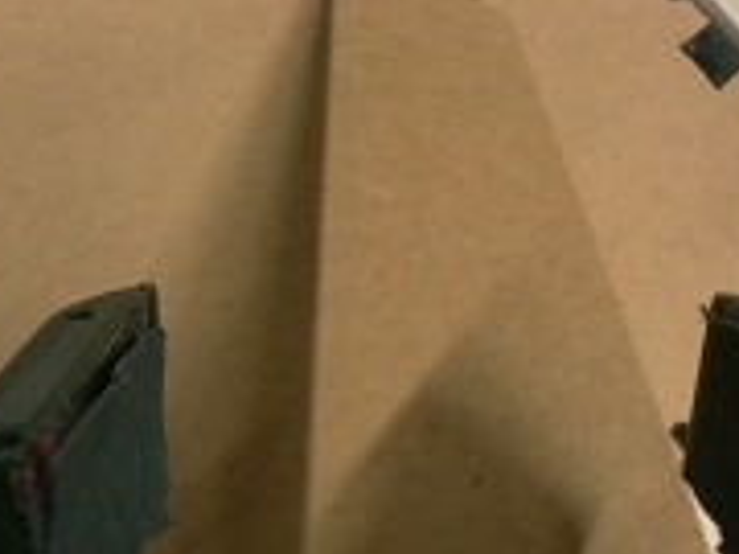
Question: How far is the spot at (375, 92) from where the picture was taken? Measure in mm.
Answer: 162 mm

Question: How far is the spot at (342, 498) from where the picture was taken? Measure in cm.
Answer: 9.3 cm

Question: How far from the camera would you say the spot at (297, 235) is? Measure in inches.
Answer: 6.5 in

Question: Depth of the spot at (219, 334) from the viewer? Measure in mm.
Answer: 149 mm

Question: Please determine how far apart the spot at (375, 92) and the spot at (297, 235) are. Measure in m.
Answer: 0.029 m

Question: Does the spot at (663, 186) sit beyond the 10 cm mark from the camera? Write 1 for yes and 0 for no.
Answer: 1

